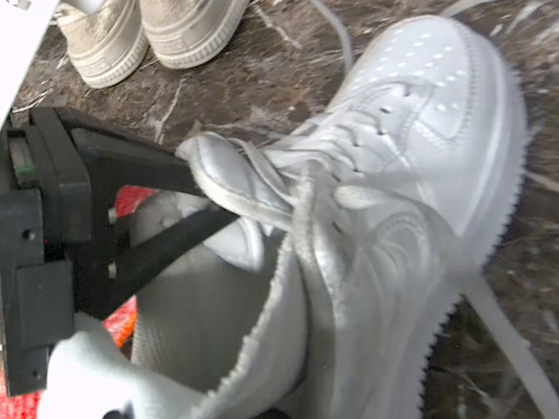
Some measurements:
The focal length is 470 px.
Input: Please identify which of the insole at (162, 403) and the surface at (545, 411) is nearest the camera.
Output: insole at (162, 403)
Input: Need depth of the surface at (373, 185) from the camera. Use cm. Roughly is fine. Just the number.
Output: 21
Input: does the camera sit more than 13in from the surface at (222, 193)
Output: No.
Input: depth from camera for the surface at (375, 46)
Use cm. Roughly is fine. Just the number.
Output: 27
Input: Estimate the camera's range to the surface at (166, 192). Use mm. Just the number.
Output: 183
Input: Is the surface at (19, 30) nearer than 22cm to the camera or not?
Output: Yes.
